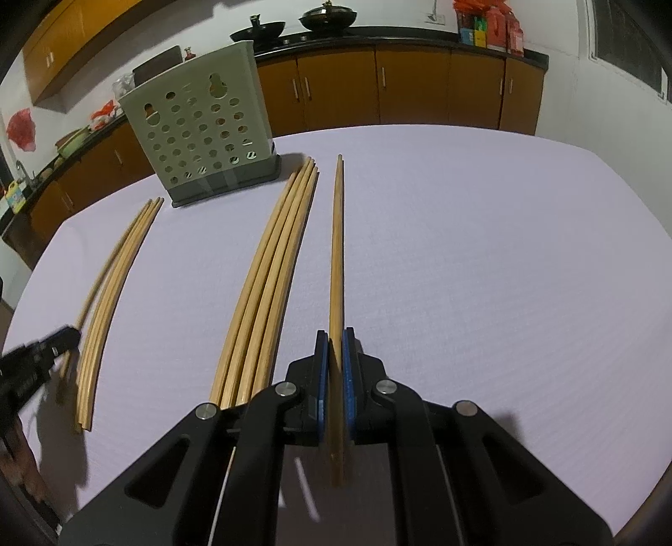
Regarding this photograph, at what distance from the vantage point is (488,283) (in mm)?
145

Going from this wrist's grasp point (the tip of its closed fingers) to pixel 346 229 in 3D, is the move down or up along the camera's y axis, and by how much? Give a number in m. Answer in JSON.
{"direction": "up", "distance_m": 0.068}

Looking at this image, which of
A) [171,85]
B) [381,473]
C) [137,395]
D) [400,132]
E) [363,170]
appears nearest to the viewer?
[381,473]

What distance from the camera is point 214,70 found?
147mm

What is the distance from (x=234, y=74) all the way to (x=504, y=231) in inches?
10.03

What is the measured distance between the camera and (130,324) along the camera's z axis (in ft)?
0.508

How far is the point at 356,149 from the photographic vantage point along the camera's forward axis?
0.900 feet

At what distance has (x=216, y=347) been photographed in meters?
0.139

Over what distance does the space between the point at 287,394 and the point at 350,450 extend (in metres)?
0.055

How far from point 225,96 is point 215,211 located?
11.1cm

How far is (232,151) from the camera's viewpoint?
0.217 meters

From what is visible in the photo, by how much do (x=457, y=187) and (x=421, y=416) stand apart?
211 mm

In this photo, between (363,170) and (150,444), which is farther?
(363,170)

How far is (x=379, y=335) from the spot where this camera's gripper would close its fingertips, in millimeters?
23

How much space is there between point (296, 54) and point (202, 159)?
3.773 ft

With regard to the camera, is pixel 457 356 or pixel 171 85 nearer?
pixel 457 356

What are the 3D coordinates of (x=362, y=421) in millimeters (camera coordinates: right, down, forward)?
(8, 44, 66)

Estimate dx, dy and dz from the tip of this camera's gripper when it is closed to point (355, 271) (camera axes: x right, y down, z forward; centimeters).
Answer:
(1.2, -3.7, 3.4)

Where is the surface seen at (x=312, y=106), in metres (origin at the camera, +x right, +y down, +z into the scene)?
(-0.121, -0.853, 1.126)

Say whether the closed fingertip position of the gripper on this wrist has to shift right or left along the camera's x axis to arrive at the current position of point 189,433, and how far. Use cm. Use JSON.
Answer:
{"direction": "left", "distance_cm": 4.1}

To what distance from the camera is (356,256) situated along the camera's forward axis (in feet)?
0.562

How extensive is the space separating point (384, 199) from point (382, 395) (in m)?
0.169

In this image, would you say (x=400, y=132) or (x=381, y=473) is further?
(x=400, y=132)

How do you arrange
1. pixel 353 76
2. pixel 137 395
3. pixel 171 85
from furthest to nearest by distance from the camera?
pixel 353 76 → pixel 171 85 → pixel 137 395

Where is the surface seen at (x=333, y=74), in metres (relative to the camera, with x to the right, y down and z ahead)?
(-0.013, -0.974, 1.002)

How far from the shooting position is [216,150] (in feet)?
0.695

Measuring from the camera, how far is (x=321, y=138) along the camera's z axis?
1.006ft
